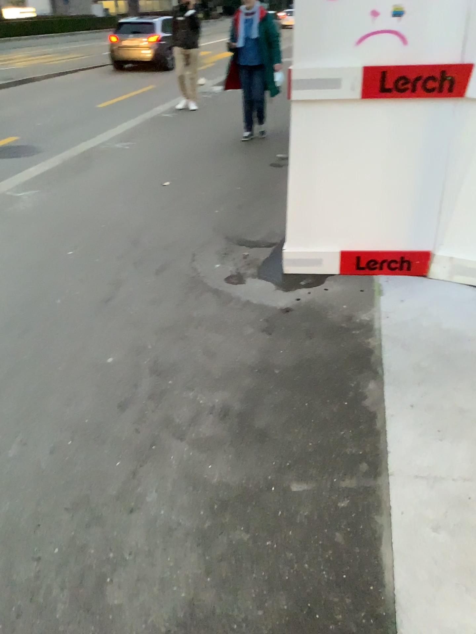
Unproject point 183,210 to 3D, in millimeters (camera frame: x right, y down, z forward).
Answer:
(-433, -808, 4258)

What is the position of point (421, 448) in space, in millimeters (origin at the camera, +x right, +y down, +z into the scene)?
(652, 489, 1857)

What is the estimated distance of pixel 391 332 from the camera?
253 centimetres

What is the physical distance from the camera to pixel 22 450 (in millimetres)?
1956

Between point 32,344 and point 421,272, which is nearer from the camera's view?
point 32,344

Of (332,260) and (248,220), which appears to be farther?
(248,220)

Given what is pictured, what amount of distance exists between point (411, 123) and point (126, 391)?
6.24ft

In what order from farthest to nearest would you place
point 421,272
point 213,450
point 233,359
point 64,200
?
1. point 64,200
2. point 421,272
3. point 233,359
4. point 213,450

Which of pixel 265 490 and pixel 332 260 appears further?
pixel 332 260

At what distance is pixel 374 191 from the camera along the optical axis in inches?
112

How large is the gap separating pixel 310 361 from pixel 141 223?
7.29 ft

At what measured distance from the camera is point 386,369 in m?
2.27

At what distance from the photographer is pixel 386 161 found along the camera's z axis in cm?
276

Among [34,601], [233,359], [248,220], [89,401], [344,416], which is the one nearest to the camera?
[34,601]

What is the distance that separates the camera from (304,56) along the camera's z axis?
8.47ft

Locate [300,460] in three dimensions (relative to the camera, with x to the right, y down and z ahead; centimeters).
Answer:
(22, 52, 183)

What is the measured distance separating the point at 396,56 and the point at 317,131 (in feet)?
1.63

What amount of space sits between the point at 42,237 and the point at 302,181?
2124mm

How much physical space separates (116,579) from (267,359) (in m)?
1.16

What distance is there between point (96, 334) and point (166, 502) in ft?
3.91

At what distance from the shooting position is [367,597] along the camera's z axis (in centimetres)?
139

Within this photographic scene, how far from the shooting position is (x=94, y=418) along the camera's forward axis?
209 cm

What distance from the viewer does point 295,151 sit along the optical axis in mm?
2811
